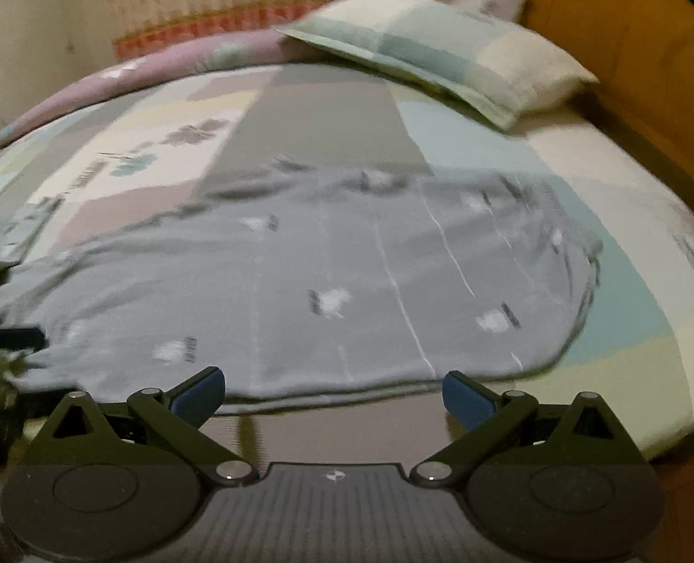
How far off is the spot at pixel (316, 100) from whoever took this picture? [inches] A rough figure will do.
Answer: It's 20in away.
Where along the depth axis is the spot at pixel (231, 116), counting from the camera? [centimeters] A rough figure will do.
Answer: That's 47cm.
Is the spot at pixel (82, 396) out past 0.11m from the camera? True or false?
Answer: false
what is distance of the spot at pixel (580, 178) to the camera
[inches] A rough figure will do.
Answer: Somewhere near 13in.
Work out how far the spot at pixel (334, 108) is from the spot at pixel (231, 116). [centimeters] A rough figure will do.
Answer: Straight line: 16cm.
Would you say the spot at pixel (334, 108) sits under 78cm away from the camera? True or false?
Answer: true
